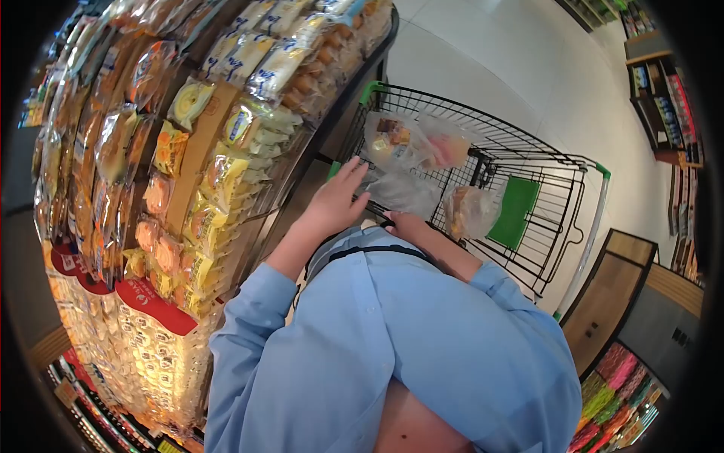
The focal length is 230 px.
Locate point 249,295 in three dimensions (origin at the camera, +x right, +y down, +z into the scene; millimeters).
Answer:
(-177, 119, 331)

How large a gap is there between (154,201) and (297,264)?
0.39 metres

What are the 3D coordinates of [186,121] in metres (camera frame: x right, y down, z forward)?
(-0.357, -0.208, 0.348)

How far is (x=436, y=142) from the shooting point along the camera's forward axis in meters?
0.77

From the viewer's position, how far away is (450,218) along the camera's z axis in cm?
89.2

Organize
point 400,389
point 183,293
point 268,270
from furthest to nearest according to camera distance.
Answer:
point 183,293
point 268,270
point 400,389

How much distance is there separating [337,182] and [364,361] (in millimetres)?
309

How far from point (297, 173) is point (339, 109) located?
24.3cm

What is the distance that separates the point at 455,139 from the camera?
0.75 metres

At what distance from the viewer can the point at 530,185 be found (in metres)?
0.66

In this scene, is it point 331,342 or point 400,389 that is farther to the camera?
point 331,342

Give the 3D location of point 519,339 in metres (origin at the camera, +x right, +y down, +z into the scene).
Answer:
(0.186, 0.136, 0.196)

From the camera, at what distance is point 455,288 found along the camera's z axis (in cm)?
28.4

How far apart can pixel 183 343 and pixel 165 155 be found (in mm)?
515

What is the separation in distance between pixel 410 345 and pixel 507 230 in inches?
27.73

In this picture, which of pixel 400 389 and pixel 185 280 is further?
pixel 185 280

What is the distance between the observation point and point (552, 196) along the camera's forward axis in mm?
572

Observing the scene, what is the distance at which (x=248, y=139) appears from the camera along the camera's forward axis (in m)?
0.41

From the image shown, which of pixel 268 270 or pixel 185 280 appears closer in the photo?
pixel 268 270

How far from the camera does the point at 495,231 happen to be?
761 mm

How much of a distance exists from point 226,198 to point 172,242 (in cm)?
19.1

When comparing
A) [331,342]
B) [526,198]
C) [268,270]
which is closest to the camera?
[331,342]

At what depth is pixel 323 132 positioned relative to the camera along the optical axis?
2.253 feet
